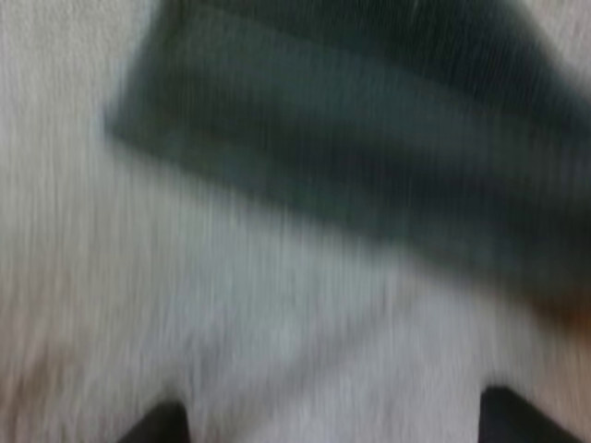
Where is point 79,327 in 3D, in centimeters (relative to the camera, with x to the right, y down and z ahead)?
(-9.0, 3.8, 22.3)

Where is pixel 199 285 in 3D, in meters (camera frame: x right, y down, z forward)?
(-0.047, 0.023, 0.243)

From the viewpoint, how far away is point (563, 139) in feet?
1.101

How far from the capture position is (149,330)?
0.232 meters

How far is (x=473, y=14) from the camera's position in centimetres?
32.7

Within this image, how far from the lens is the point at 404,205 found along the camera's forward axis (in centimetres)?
28.6

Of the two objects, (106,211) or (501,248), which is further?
(501,248)

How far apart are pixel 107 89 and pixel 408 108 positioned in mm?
149

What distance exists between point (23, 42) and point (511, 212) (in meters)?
0.251

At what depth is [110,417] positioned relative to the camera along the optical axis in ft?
0.726

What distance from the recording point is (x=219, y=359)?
0.788 ft

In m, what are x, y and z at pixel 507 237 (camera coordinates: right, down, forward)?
(0.108, 0.003, 0.307)

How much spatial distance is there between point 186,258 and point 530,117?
0.215 metres

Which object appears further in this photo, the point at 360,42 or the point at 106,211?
the point at 360,42

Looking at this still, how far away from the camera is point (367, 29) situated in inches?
11.69

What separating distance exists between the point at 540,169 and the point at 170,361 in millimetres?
229

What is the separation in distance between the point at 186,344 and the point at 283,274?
0.172 ft

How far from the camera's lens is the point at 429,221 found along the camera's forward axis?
29.0 centimetres

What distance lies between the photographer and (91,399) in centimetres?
22.0

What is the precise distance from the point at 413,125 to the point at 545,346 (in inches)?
5.52
